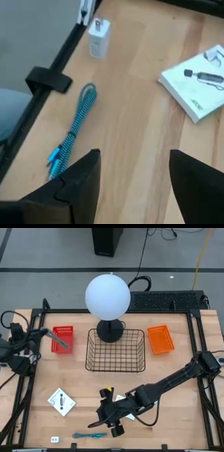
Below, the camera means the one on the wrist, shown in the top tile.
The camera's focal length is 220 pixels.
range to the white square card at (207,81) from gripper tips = 237 mm
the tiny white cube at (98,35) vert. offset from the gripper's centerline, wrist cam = up by 62 mm
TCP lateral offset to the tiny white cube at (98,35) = left by 31 mm
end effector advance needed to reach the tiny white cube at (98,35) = 216 mm
